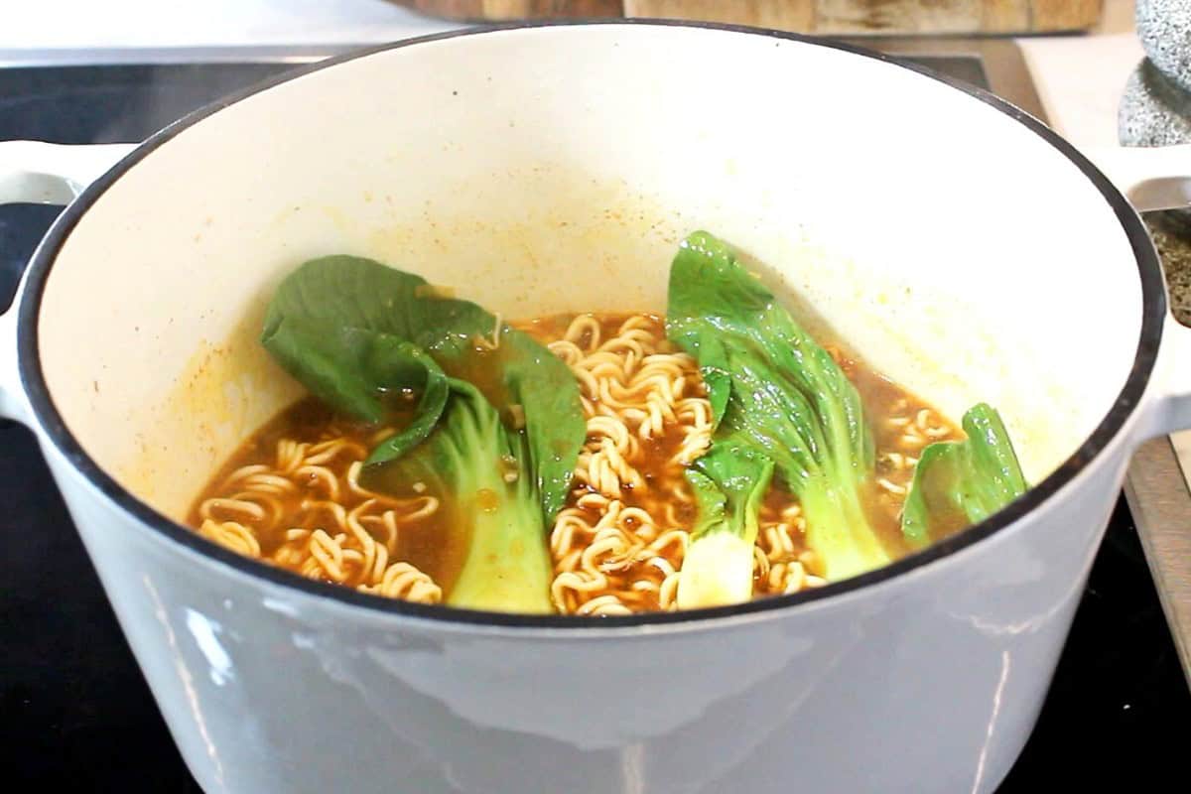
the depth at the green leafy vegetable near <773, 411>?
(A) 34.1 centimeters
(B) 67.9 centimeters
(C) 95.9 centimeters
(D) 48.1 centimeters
D
